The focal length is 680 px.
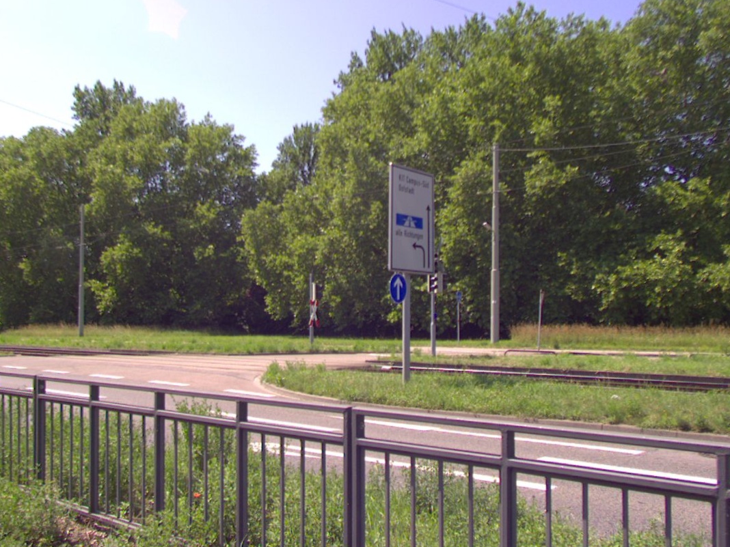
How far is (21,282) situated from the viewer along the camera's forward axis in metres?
63.9

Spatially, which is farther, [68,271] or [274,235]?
[68,271]

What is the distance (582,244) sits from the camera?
42774 mm

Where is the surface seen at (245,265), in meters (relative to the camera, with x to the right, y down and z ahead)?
(-11.01, -0.69, 61.91)

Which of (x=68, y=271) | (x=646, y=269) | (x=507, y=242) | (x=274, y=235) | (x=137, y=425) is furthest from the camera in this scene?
(x=68, y=271)

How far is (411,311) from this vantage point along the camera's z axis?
4534 centimetres

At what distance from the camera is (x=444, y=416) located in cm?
1190

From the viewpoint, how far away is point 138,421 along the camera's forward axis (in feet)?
33.4

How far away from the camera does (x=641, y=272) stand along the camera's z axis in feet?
127

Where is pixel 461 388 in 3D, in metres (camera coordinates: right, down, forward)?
(1.78, 2.10, 12.85)

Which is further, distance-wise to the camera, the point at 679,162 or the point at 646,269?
the point at 679,162

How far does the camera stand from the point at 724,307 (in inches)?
1573

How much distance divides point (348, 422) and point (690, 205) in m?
35.4

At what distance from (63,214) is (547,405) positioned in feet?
216

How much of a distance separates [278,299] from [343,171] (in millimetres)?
12661

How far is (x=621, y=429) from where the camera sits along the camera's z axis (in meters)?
10.2

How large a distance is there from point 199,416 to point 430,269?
235 inches

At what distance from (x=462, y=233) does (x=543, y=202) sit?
512 cm

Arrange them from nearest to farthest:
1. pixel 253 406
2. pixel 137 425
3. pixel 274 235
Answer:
pixel 137 425, pixel 253 406, pixel 274 235

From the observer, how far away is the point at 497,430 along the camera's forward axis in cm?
1064

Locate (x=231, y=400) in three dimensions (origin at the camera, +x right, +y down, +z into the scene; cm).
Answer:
(-281, 257, 1395)

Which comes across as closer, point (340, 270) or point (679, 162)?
point (679, 162)

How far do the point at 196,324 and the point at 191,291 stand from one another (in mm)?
3456
